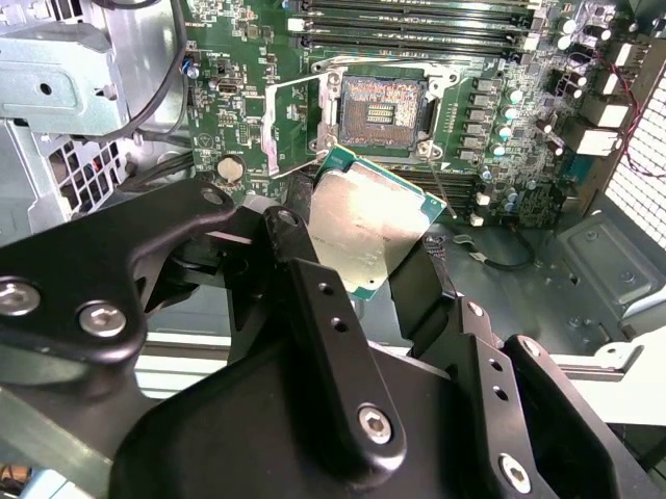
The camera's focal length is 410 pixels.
- Work out how far the cpu cover at (283, 127) is from the camera's viewpoint. Give it in millimetres. Answer in a sentence.
- The distance from the camera to the cpu cover at (283, 127) is 310 millimeters.
- Is pixel (621, 375) nearer the camera than pixel (391, 420), or is it the reverse? Answer in a sentence.
- From the camera's viewpoint, the closer of pixel (621, 375) and pixel (391, 420) is pixel (391, 420).
- Would you say pixel (230, 68) or pixel (393, 250) is farther from the camera? Answer in a sentence.
- Comparing pixel (393, 250) and pixel (230, 68), the more distant object is pixel (230, 68).
- Along the viewing direction, how far away is pixel (417, 23)? Give it in millimetres. Answer in a sentence.
- From the lens, pixel (417, 23) is about 265 millimeters away.
